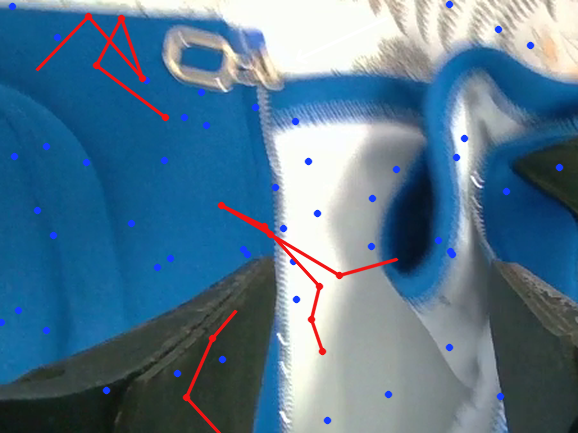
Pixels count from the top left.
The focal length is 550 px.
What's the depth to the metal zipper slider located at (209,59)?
About 0.216 meters.
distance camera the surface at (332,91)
About 0.235 meters.
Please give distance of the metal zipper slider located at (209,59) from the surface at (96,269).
About 0.086 meters.
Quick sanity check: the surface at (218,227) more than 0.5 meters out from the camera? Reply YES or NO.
NO.
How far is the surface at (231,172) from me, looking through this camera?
About 0.219 meters.
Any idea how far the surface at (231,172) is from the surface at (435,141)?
About 0.082 meters.
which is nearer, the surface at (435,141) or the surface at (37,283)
The surface at (37,283).
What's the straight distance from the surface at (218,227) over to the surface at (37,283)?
About 0.062 meters.
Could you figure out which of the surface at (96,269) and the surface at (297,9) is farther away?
The surface at (297,9).
